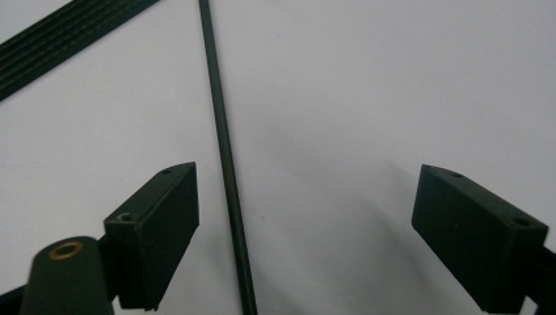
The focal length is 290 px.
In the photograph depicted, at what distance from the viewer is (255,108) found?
0.14 meters

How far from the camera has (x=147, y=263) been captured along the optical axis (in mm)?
63

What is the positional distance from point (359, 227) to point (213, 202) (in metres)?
0.06

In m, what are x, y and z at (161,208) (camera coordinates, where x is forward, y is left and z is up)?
(0.069, 0.028, -0.012)

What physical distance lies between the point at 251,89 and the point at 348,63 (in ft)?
0.17

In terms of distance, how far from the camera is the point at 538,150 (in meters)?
0.13

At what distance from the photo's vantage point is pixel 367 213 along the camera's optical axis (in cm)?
11.7

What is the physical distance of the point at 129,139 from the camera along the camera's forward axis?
130 millimetres

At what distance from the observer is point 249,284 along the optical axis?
0.11 metres

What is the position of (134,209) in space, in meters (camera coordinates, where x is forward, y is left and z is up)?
(0.065, 0.033, -0.012)

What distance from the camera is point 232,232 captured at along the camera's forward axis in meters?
0.11

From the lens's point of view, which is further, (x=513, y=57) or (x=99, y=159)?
(x=513, y=57)

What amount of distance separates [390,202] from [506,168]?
0.06m

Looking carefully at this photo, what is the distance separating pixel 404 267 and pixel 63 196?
0.465 feet

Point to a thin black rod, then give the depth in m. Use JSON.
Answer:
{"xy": [224, 158], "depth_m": 0.126}

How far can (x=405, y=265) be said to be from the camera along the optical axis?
0.357 feet

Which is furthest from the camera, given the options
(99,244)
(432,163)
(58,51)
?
(58,51)

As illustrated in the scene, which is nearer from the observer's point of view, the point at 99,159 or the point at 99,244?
the point at 99,244
